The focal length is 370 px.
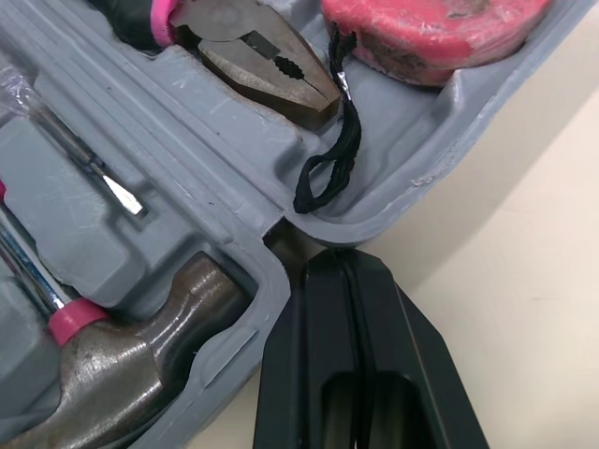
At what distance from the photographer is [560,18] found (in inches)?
3.54

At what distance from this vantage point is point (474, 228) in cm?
10.5

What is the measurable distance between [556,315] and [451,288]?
0.028 metres

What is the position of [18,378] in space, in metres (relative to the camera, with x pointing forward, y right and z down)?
(0.092, -0.071, 0.038)

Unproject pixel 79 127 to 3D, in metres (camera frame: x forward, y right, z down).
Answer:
(0.107, -0.065, -0.029)

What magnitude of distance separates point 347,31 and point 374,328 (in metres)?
0.085

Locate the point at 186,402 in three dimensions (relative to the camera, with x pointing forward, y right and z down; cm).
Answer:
(7.8, -2.4, 3.7)

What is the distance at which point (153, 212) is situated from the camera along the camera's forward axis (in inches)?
3.85

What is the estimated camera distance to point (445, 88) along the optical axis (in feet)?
0.306

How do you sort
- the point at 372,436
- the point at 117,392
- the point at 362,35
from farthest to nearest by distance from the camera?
the point at 362,35
the point at 117,392
the point at 372,436

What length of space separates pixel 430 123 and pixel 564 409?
8.0cm

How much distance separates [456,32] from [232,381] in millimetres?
96

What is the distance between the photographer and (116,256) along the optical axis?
93mm

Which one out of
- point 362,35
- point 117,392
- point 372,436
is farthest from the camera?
point 362,35

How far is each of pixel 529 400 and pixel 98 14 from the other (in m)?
0.171

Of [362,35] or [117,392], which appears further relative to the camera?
[362,35]

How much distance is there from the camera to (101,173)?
102mm

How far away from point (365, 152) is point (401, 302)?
0.158ft

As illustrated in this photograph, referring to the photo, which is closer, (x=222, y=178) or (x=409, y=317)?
(x=409, y=317)

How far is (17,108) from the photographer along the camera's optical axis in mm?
114

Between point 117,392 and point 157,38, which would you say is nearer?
point 117,392

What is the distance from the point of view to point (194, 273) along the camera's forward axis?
0.288ft

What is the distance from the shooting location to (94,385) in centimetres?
8.3
